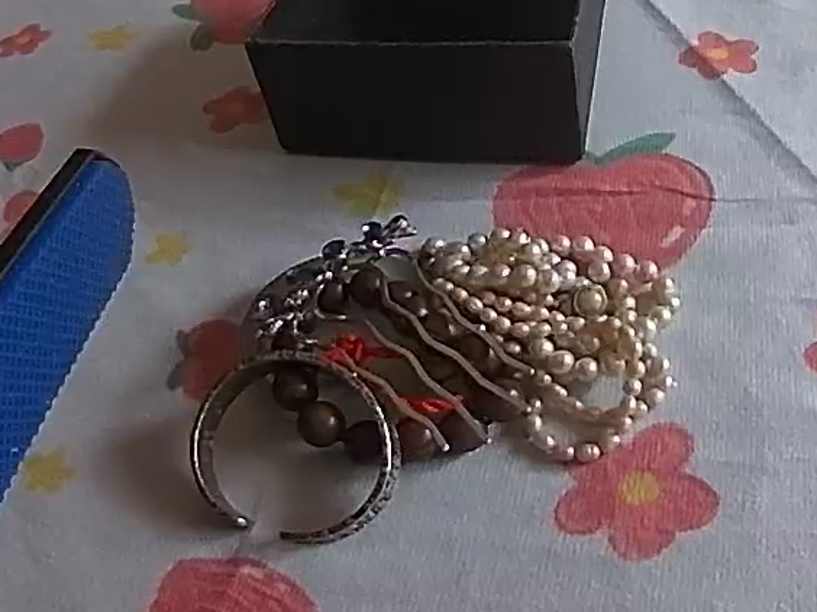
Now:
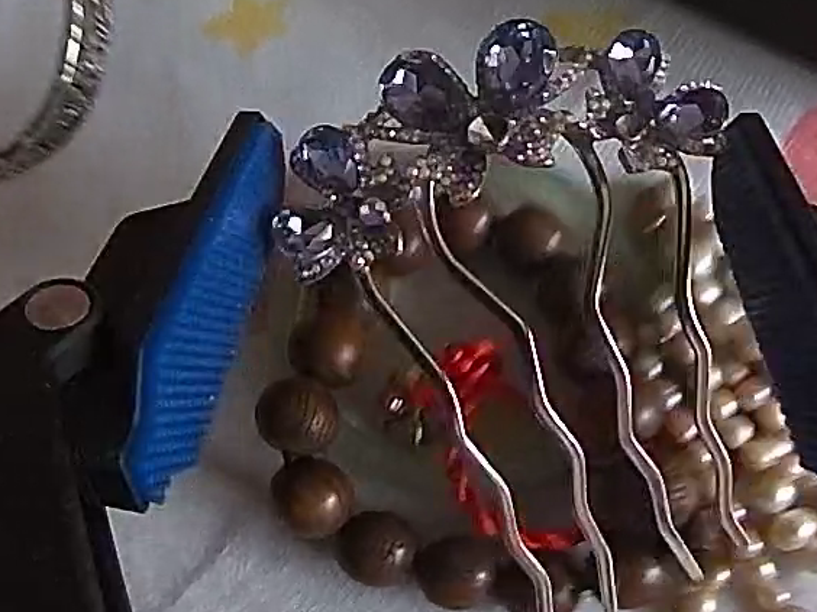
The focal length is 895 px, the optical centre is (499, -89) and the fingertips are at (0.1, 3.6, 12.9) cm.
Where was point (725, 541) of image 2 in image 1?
[530, 384]
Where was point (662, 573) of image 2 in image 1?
[508, 415]
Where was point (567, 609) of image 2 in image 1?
[462, 452]
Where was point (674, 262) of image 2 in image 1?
[439, 264]
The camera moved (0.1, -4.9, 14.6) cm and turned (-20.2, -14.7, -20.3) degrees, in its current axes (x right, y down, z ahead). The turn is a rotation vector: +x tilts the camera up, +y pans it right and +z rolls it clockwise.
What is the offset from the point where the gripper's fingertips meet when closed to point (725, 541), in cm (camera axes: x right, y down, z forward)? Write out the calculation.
In image 1: (530, 384)
Lens distortion: too large to triangulate
Estimated depth ≈ 11.7 cm
Right of the camera ≈ 3.7 cm
Down from the camera ≈ 10.4 cm
From the fingertips = (right, down, depth) − fingertips = (3.7, 10.4, 11.7) − (0.1, 3.6, 12.9) = (3.6, 6.8, -1.2) cm
Between the fingers? no
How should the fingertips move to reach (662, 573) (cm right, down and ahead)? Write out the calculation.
In image 1: (508, 415)
Lens distortion: too large to triangulate
Estimated depth ≈ 11.2 cm
Right of the camera ≈ 2.6 cm
Down from the camera ≈ 10.6 cm
From the fingertips = (right, down, depth) − fingertips = (2.6, 10.6, 11.2) − (0.1, 3.6, 12.9) = (2.5, 7.0, -1.7) cm
Between the fingers? no
